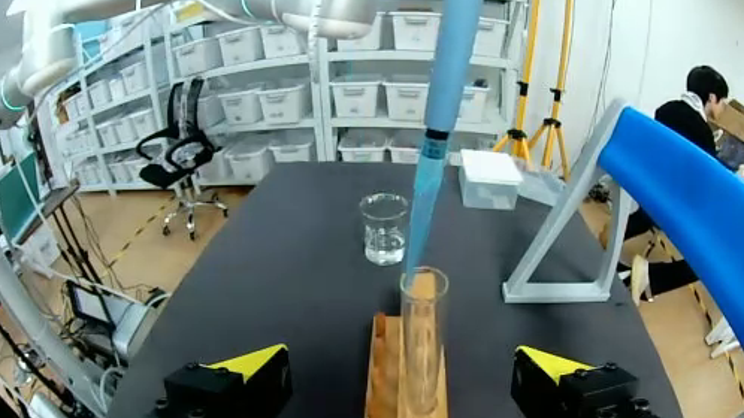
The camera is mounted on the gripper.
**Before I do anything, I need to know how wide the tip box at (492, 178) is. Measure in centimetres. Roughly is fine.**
Roughly 12 centimetres.

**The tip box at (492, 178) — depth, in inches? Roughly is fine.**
It's about 21 inches away.

